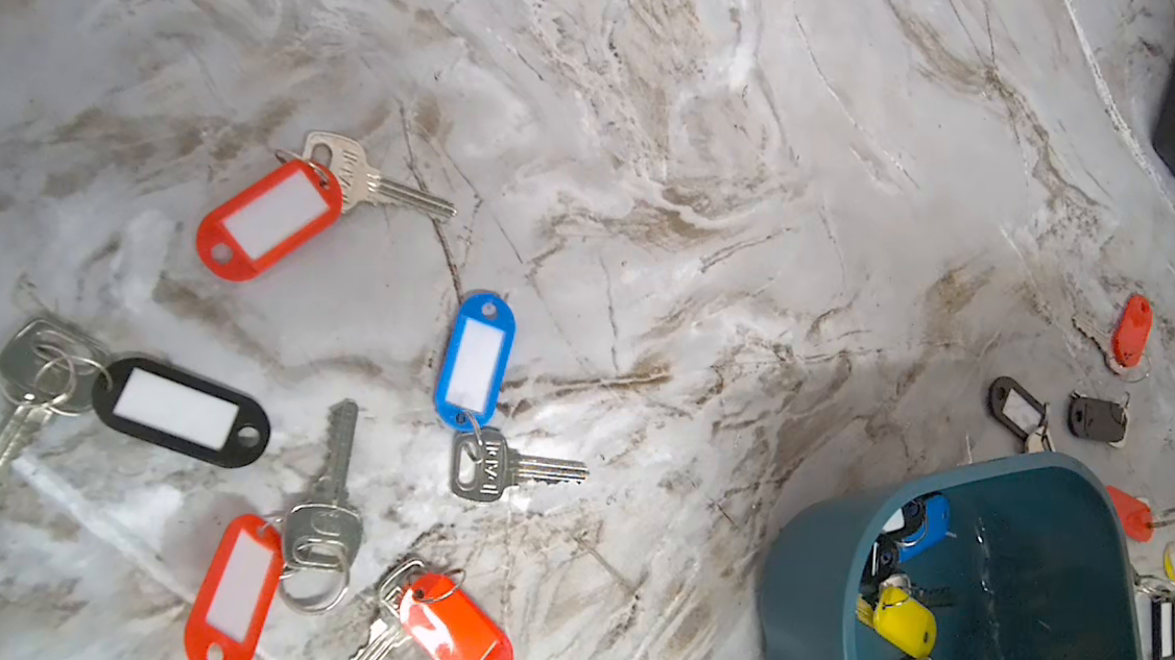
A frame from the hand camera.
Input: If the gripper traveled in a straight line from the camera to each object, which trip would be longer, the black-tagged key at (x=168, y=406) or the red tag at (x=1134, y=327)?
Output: the red tag
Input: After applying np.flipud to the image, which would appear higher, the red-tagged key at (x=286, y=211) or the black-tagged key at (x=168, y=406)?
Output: the black-tagged key
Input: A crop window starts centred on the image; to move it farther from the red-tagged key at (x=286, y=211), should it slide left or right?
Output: right
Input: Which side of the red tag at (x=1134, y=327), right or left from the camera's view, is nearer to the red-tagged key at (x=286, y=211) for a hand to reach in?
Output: left
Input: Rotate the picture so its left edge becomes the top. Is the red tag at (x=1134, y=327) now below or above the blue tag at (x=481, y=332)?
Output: below
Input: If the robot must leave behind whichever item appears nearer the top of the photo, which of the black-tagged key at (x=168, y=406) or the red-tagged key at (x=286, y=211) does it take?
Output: the black-tagged key
